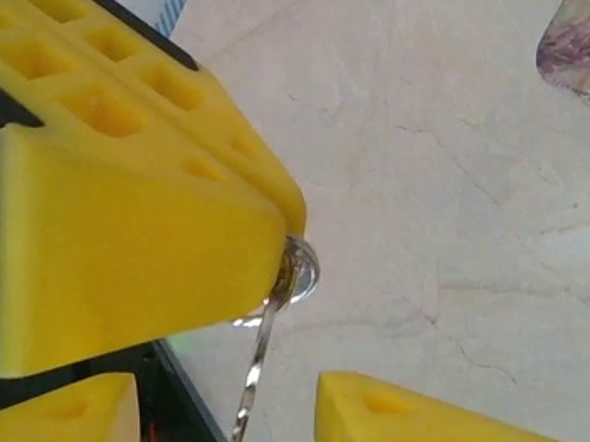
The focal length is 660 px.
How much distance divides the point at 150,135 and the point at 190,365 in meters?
0.431

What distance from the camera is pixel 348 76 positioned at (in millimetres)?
437

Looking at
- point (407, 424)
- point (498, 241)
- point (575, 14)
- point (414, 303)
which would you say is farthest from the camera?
point (414, 303)

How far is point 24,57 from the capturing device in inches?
3.26

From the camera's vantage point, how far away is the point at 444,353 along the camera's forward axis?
1.119ft

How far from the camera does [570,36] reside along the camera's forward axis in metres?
0.227

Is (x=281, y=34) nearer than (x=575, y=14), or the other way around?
(x=575, y=14)

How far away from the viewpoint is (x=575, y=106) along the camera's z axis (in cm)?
31.6

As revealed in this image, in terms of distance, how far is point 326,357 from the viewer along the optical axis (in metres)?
0.398

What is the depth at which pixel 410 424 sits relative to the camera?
0.079 m

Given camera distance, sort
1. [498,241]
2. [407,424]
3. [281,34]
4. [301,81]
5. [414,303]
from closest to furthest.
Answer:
[407,424] → [498,241] → [414,303] → [301,81] → [281,34]

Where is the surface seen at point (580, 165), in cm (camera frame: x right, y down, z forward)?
(12.6, -2.6, 31.0)

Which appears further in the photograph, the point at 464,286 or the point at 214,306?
the point at 464,286

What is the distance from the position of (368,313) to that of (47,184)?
324mm

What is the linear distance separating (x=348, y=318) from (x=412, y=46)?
0.544ft

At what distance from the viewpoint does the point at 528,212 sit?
32.4 centimetres

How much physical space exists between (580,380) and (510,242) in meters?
0.067

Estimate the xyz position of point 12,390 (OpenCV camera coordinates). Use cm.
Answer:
(-18.2, 11.0, 41.7)

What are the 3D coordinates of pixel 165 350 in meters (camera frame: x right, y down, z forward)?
(-0.101, 0.100, 0.515)

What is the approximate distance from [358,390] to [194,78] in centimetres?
5.4

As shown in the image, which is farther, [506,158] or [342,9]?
[342,9]

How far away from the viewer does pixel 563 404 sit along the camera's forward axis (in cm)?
29.4
